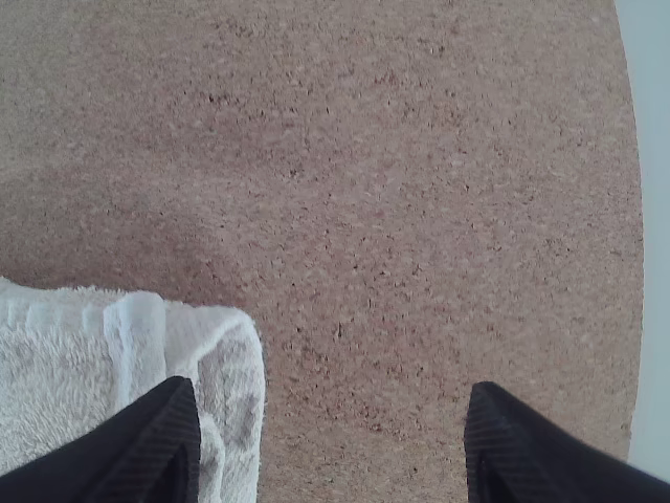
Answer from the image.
Is point (315,469) out past 7 cm from the camera?
Yes.
What distance is point (357,450) from the camera at? (in cm)
About 15.8 cm.
What's the as-the-crow-flies distance from point (410,242) to point (175,168)? (in cm)
About 7.3 cm.
What depth would a depth sensor at the camera report for point (175,168)? (in cm)
About 16.6 cm.
What's the distance from my viewpoint to point (410,242)? (in cm)
About 15.8 cm.
Please report the distance between the lens and point (370,228). (in cm)
About 15.9 cm.
